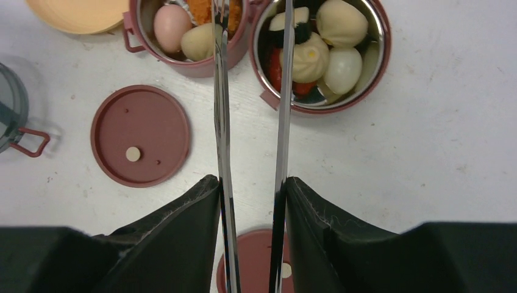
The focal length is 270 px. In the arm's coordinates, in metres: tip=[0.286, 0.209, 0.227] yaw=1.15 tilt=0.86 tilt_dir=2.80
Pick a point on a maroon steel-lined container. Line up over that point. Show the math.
Maroon steel-lined container: at (139, 18)
Going straight down, the gripper lands at: (267, 156)
Gap right in the picture ≈ -0.156 m
Gap up in the picture ≈ 0.173 m
Picture right, in the arm's axes = (cos(yaw), sin(yaw)) = (cos(1.15), sin(1.15)) = (0.408, 0.913)
Picture up, in the arm's axes = (-sin(yaw), cos(yaw)) = (-0.913, 0.408)
Move = gap right × picture right + gap up × picture up = -0.156 × (0.408, 0.913) + 0.173 × (-0.913, 0.408) = (-0.222, -0.072) m
Goal = tip + move = (0.286, 0.209) + (-0.222, -0.072) = (0.064, 0.137) m
Length of the move = √((-0.222)² + (-0.072)²) = 0.233 m
Lined up before moving (within 0.02 m)? 0.233 ≥ 0.02, so no
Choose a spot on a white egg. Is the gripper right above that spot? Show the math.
White egg: at (341, 75)
Going straight down, the gripper lands at: (267, 156)
Gap right in the picture ≈ 0.090 m
Gap up in the picture ≈ 0.100 m
Picture right, in the arm's axes = (cos(yaw), sin(yaw)) = (cos(1.15), sin(1.15)) = (0.408, 0.913)
Picture up, in the arm's axes = (-sin(yaw), cos(yaw)) = (-0.913, 0.408)
Move = gap right × picture right + gap up × picture up = 0.090 × (0.408, 0.913) + 0.100 × (-0.913, 0.408) = (-0.055, 0.123) m
Goal = tip + move = (0.286, 0.209) + (-0.055, 0.123) = (0.231, 0.332) m
Length of the move = √((-0.055)² + 0.123²) = 0.135 m
Lined up (within 0.02 m)? 0.135 ≥ 0.02, so no
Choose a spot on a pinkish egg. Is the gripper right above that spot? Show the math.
Pinkish egg: at (173, 24)
Going straight down, the gripper lands at: (267, 156)
Gap right in the picture ≈ -0.118 m
Gap up in the picture ≈ 0.168 m
Picture right, in the arm's axes = (cos(yaw), sin(yaw)) = (cos(1.15), sin(1.15)) = (0.408, 0.913)
Picture up, in the arm's axes = (-sin(yaw), cos(yaw)) = (-0.913, 0.408)
Move = gap right × picture right + gap up × picture up = -0.118 × (0.408, 0.913) + 0.168 × (-0.913, 0.408) = (-0.202, -0.039) m
Goal = tip + move = (0.286, 0.209) + (-0.202, -0.039) = (0.084, 0.170) m
Length of the move = √((-0.202)² + (-0.039)²) = 0.206 m
Lined up (within 0.02 m)? 0.206 ≥ 0.02, so no
